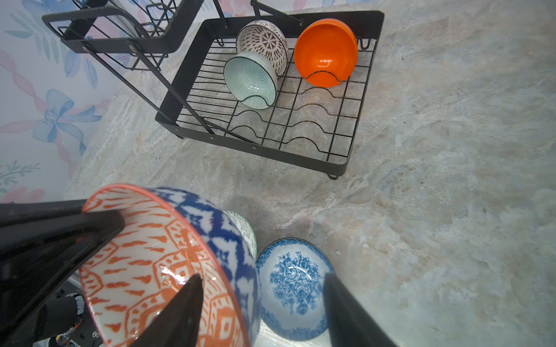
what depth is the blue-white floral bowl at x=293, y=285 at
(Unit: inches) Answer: It's 12.0 inches away.
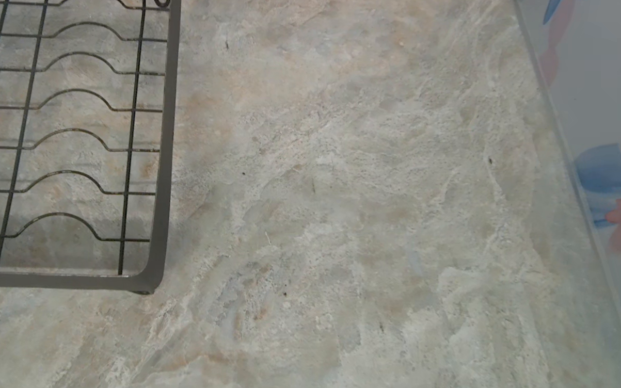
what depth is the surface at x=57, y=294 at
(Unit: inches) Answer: It's 8.8 inches away.
